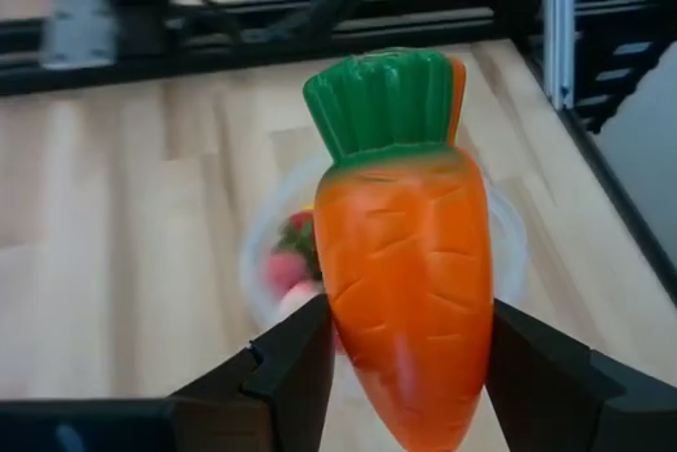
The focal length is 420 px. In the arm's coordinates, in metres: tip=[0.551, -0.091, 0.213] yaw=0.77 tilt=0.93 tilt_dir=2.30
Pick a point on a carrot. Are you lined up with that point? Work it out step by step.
Carrot: at (399, 200)
Spot straight below the gripper: (406, 312)
Error right in the picture ≈ -0.006 m
Error up in the picture ≈ 0.007 m
Picture right, in the arm's axes = (cos(yaw), sin(yaw)) = (cos(0.77), sin(0.77)) = (0.718, 0.696)
Picture up, in the arm's axes = (-sin(yaw), cos(yaw)) = (-0.696, 0.718)
Move = error right × picture right + error up × picture up = -0.006 × (0.718, 0.696) + 0.007 × (-0.696, 0.718) = (-0.009, 0.001) m
Target = tip + move = (0.551, -0.091) + (-0.009, 0.001) = (0.542, -0.090) m
Length of the move = √((-0.009)² + 0.001²) = 0.009 m
Lined up (within 0.02 m)? 0.009 < 0.02, so yes
